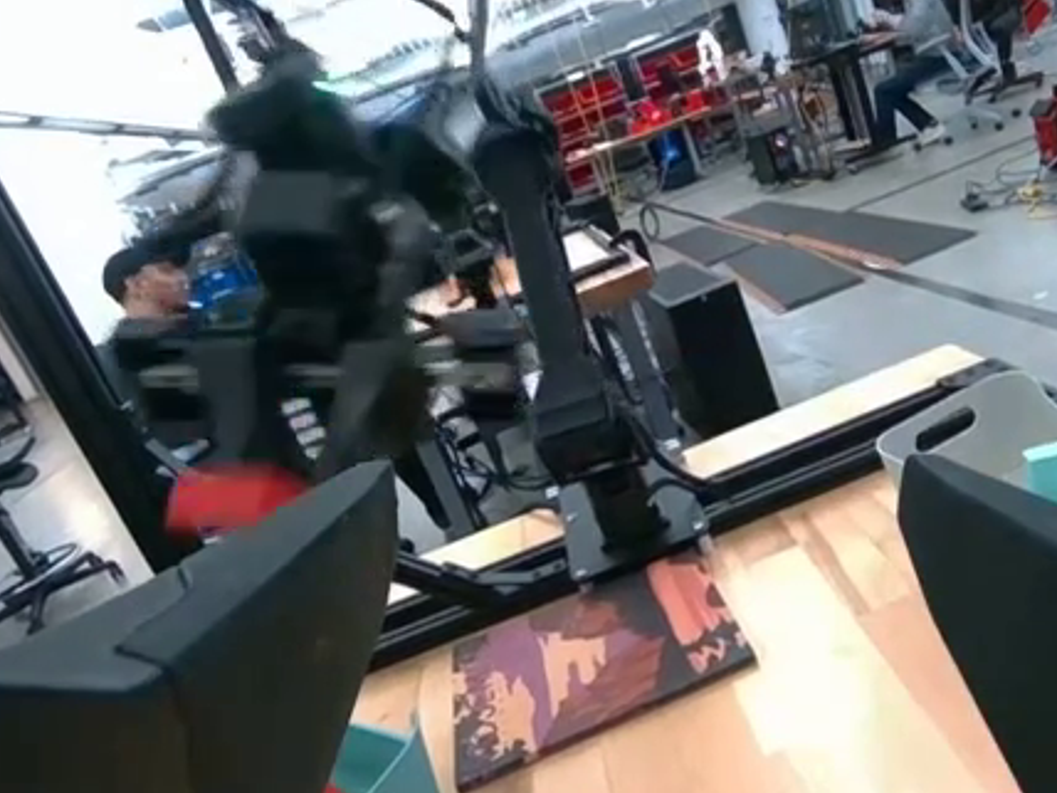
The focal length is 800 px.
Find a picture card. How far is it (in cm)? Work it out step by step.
Pixel: (593, 660)
Opposite edges: (452, 720), (723, 600)
Apparent size = sqrt((723 - 452)**2 + (720 - 600)**2) = 296 px
Physical size ~ 21.7 cm
Distance from the camera = focal length * physical size / apparent size = 800 * 21.7 / 296 = 58.6 cm
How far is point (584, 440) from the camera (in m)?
0.665
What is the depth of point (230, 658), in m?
0.063
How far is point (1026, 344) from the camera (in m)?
2.673
